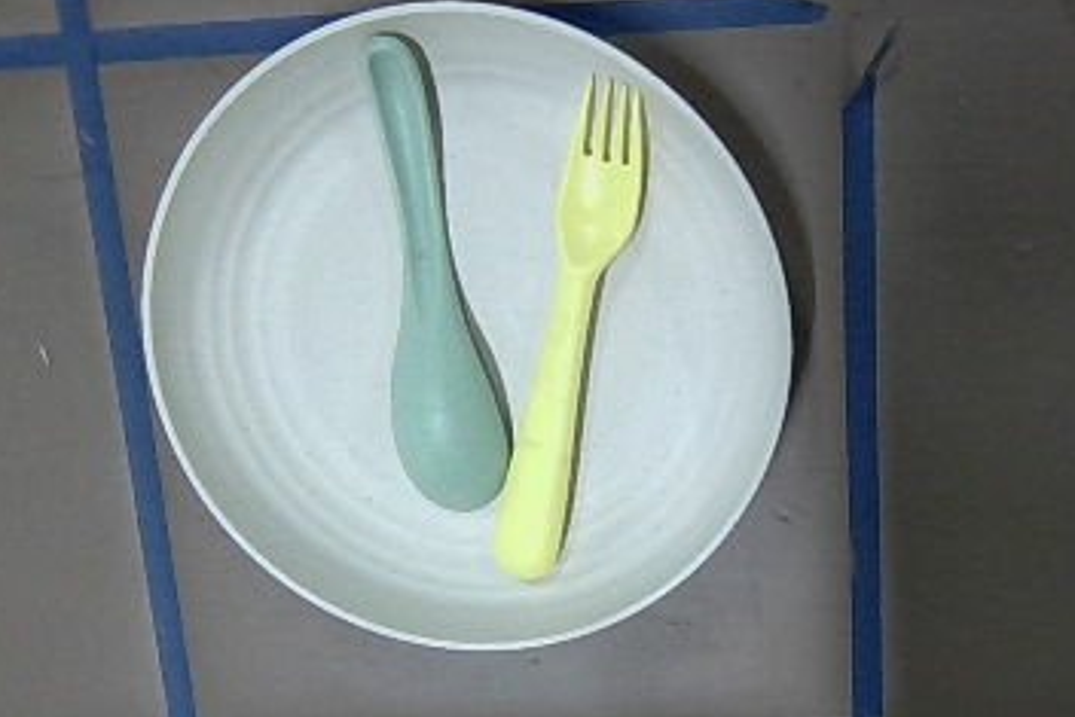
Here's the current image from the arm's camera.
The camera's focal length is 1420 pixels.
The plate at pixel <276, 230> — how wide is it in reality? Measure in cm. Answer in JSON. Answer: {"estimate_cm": 20.0}
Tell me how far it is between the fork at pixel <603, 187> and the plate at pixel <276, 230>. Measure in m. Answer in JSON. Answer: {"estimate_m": 0.106}
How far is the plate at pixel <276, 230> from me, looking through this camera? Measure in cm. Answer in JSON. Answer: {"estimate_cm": 44.9}
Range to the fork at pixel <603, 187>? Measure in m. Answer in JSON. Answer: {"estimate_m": 0.434}
